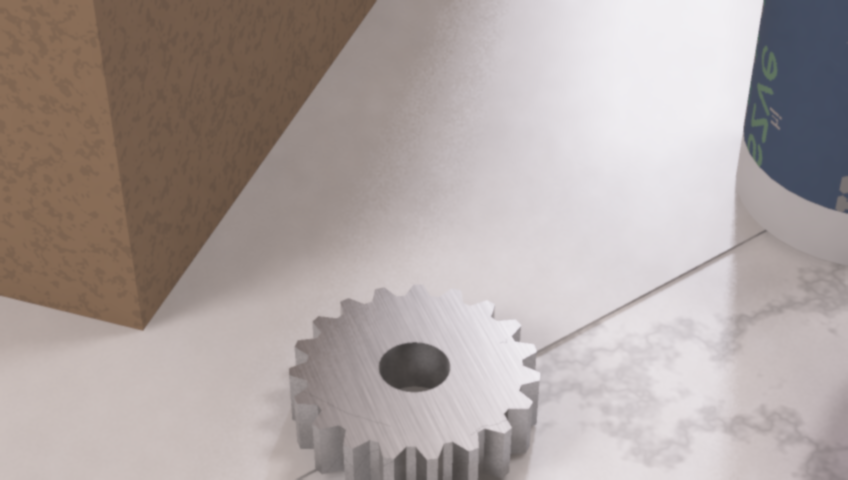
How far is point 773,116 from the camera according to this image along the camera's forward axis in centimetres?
36.9

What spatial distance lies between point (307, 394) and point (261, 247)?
0.218 feet

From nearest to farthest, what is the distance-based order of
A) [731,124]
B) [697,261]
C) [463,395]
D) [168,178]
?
[463,395] → [168,178] → [697,261] → [731,124]

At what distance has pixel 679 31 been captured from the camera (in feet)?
1.497

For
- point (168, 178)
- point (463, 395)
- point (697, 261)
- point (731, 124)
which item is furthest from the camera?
point (731, 124)

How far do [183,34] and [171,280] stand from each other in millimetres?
59

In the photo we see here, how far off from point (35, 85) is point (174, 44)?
34 mm

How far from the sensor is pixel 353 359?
1.086ft

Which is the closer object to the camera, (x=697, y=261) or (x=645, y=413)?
(x=645, y=413)

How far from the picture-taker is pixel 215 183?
0.380m

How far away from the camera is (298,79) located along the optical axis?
0.419m

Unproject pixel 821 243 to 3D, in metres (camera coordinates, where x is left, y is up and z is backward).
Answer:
(-0.094, -0.001, -0.375)

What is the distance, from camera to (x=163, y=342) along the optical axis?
13.96 inches

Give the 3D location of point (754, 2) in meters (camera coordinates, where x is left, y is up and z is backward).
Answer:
(-0.098, 0.071, -0.469)

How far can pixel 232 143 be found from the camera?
38.5 cm

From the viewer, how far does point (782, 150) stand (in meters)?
0.370

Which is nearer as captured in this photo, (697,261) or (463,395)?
(463,395)

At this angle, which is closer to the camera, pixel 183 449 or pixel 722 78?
pixel 183 449

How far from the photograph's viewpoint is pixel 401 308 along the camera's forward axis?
0.344m

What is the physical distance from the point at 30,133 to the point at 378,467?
0.101m

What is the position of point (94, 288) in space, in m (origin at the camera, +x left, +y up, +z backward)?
(0.074, -0.011, -0.354)

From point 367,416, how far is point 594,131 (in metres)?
0.131
